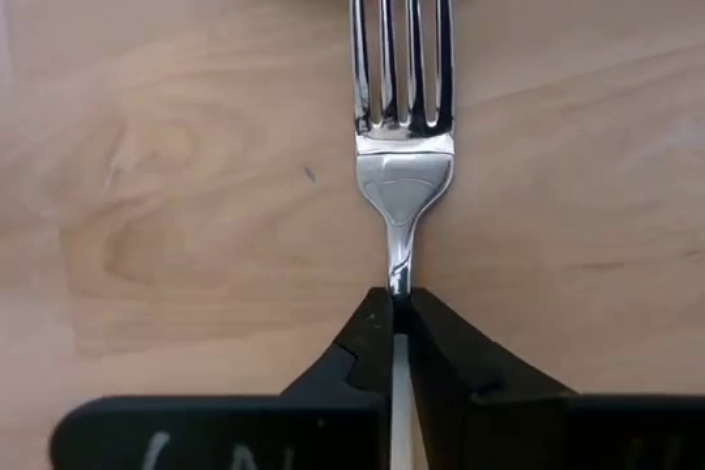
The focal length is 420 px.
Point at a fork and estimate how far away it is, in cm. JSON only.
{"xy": [402, 144], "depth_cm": 10.3}
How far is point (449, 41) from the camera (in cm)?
10.2
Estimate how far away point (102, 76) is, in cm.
13.1
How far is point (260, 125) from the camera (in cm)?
11.8
